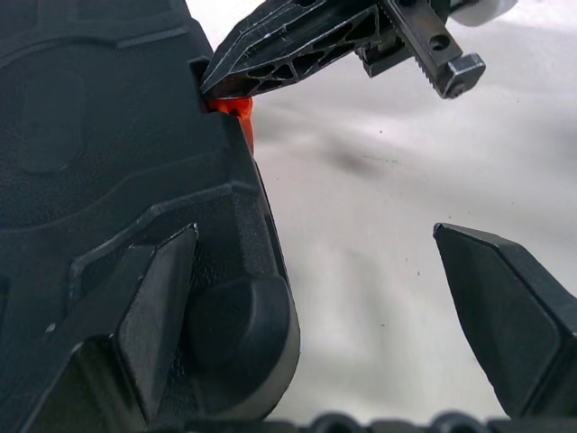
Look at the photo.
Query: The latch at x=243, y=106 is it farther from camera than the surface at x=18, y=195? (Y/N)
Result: Y.
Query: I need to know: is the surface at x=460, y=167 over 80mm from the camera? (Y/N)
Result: Y.
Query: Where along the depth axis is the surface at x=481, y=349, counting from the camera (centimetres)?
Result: Depth: 8.3cm.
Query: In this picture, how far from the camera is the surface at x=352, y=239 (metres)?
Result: It's about 0.162m away.
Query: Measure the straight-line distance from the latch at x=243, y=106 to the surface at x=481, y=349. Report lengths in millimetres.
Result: 118mm or so.
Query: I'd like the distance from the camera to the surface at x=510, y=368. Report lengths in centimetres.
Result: Depth: 7.2cm.
